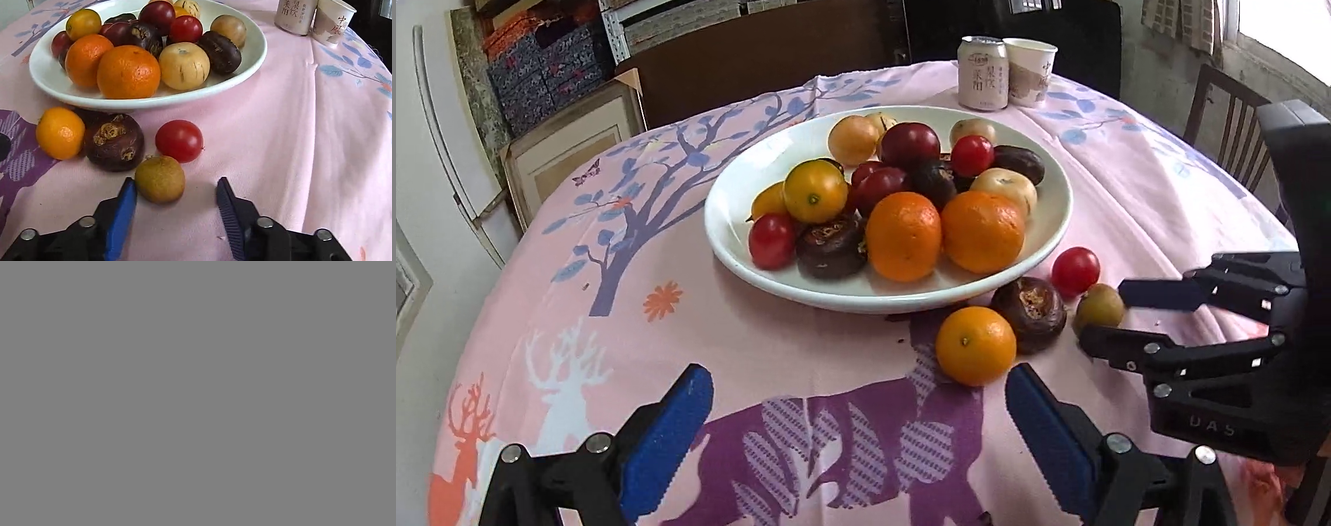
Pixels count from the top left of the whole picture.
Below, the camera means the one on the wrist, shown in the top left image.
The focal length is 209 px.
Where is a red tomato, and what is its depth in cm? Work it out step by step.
Position in the image: (179, 140)
Edge pixels: (158, 129), (202, 150)
Span in pixels = sqrt((202 - 158)^2 + (150 - 129)^2) = 49 px
Real span: about 3.0 cm
Depth = focal length * real span / span in pixels = 209 * 3.0 / 49 = 12.8 cm
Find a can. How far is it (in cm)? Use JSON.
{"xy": [295, 7], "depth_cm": 24.6}
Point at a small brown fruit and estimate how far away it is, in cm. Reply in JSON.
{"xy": [159, 178], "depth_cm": 11.2}
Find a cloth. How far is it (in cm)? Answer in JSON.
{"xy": [294, 119], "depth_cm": 16.2}
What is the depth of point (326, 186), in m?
0.120
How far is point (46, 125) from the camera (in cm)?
12.1
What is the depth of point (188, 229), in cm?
11.1
